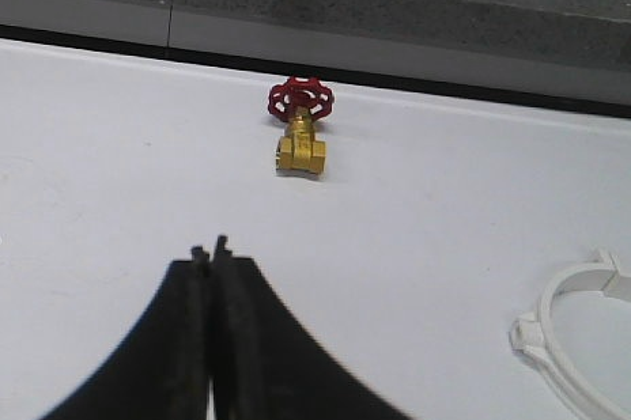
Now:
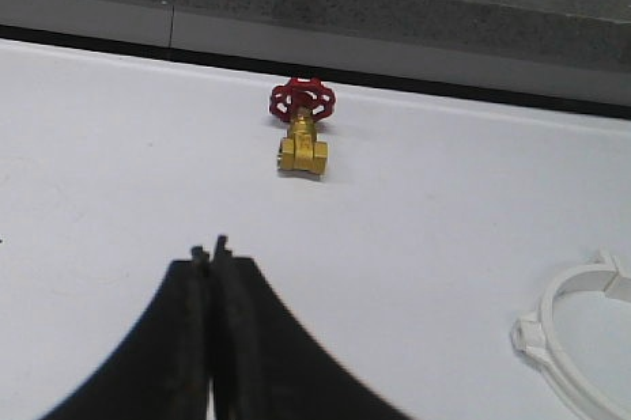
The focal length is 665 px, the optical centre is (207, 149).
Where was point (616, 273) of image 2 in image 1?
[615, 273]
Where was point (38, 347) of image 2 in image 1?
[36, 347]
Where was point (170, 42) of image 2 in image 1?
[169, 42]
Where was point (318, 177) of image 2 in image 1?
[317, 176]
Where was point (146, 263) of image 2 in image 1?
[144, 262]
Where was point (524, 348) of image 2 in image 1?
[523, 348]
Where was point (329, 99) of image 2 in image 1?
[328, 99]
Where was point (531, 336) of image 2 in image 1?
[529, 335]
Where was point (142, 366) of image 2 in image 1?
on the gripper
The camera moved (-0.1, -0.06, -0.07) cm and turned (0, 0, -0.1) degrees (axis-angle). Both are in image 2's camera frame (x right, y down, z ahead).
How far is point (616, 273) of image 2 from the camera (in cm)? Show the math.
Same point in image 1: (615, 273)
Lens distortion: small
Without the rotation = (615, 273) rotated by (0, 0, 0.1) degrees = (615, 274)
Shift in x = 615 - 616 = -1 px, too small to triangulate
Estimated depth ≈ 44.0 cm
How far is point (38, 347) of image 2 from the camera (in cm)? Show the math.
Same point in image 1: (36, 347)
Lens distortion: small
Without the rotation = (36, 347) rotated by (0, 0, 0.1) degrees = (36, 347)
Shift in x = 36 - 38 = -2 px, too small to triangulate
Estimated depth ≈ 37.1 cm
